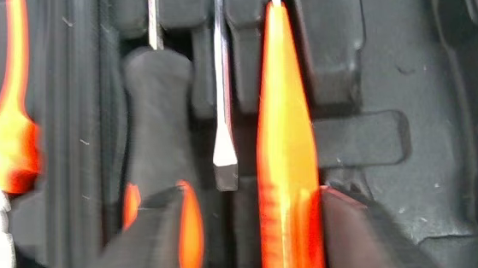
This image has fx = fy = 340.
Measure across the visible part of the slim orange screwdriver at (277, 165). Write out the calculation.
Real size ≈ 1.9 cm
Endpoints: (256, 167), (317, 163)
Apparent size = √((317 − 256)² + (167 − 163)²) = 61 px
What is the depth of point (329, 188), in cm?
10.2
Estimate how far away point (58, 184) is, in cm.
11.3
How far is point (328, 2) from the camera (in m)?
0.108
